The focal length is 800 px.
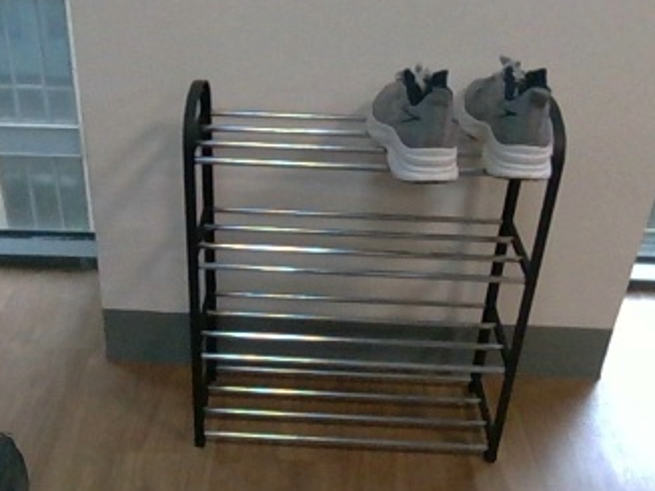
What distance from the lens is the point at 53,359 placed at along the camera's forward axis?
1352 mm

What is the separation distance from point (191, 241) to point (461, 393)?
0.508m

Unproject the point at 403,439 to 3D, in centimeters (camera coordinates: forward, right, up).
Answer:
(120.0, 11.3, -29.3)

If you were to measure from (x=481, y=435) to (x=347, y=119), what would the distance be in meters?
0.515

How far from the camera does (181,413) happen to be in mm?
1233

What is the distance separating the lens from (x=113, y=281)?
1.307m

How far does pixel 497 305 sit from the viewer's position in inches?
53.02

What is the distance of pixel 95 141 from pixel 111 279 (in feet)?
0.797

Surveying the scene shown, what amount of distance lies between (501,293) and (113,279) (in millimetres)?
642

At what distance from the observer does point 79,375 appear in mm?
1313

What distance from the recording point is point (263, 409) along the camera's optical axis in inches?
49.04

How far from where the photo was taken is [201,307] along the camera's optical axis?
121.4 centimetres

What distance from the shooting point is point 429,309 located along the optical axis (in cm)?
136.0

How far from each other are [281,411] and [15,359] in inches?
19.12

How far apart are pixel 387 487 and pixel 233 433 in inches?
9.83

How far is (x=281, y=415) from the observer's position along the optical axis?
4.005 ft

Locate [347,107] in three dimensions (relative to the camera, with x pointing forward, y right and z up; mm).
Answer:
(1163, 27, 196)

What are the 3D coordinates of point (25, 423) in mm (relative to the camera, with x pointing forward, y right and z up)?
(1203, -473, -278)
